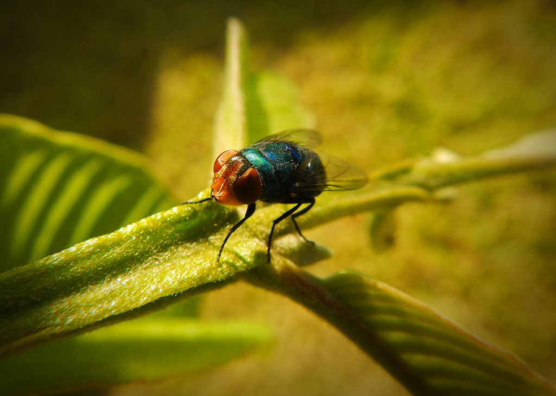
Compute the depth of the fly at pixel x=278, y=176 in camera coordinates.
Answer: Somewhere near 3.0 centimetres.
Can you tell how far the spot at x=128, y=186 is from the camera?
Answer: About 3.3 centimetres.
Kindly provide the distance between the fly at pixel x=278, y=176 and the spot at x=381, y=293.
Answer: About 1.0 centimetres, straight-line.
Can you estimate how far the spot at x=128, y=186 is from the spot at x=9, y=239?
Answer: About 0.7 centimetres.
